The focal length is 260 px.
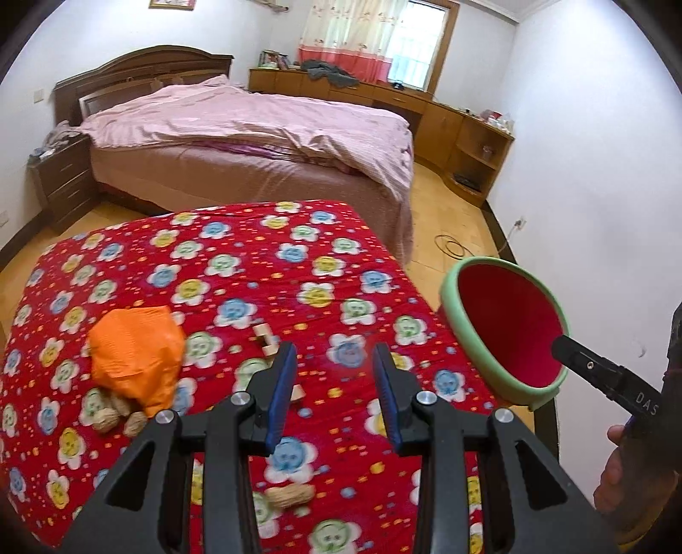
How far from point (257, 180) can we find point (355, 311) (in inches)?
29.84

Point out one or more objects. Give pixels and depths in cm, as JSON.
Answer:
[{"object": "crumpled orange bag", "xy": [135, 358], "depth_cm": 15.8}, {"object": "green bin", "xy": [476, 354], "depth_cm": 24.7}, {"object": "table", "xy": [238, 238], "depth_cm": 32.3}]

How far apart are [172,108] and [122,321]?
1796mm

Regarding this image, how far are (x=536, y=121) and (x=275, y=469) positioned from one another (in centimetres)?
239.2

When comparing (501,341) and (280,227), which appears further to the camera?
(501,341)

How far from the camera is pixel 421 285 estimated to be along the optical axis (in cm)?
121.8

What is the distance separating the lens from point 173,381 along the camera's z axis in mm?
173

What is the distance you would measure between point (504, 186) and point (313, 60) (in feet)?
8.87

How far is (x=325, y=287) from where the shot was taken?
0.29 meters

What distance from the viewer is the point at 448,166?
7.950 feet

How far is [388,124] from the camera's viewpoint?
141.9 centimetres

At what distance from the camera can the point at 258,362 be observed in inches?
8.25

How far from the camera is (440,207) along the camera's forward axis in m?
1.96

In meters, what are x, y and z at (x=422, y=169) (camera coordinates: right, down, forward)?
(0.944, -1.261, 2.639)

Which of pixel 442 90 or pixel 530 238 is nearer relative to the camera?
pixel 530 238

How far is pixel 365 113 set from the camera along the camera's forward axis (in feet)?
5.26

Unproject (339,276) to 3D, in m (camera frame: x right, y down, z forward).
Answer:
(0.001, -0.006, 0.305)
